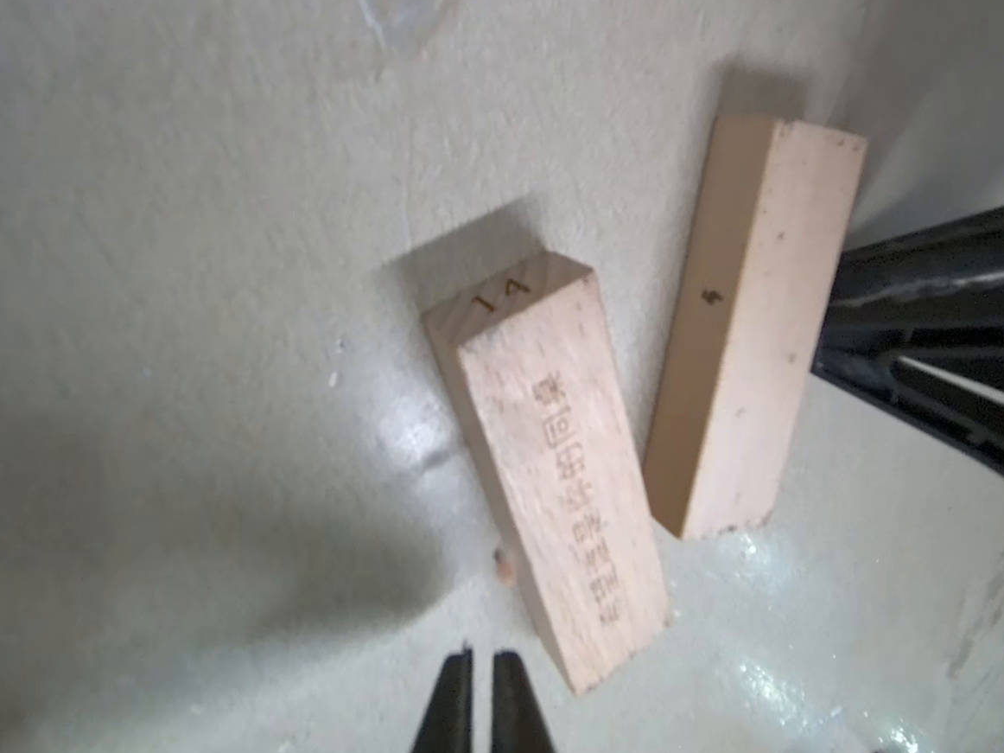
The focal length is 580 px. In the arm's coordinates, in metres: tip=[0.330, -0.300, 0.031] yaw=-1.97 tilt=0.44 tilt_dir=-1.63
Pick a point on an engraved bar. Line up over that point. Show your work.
Engraved bar: at (560, 460)
Where the gripper would land: (447, 565)
Gap right in the picture ≈ 0.014 m
Gap up in the picture ≈ 0.026 m
Picture right, in the arm's axes = (cos(yaw), sin(yaw)) = (cos(-1.97), sin(-1.97)) = (-0.389, -0.921)
Picture up, in the arm's axes = (-sin(yaw), cos(yaw)) = (0.921, -0.389)
Move = gap right · picture right + gap up · picture up = 0.014 · (-0.389, -0.921) + 0.026 · (0.921, -0.389) = (0.018, -0.023) m
Goal = tip + move = (0.330, -0.300) + (0.018, -0.023) = (0.348, -0.323) m
Length of the move = √(0.018² + (-0.023)²) = 0.029 m
Already lined up (within 0.02 m)? 0.029 ≥ 0.02, so no
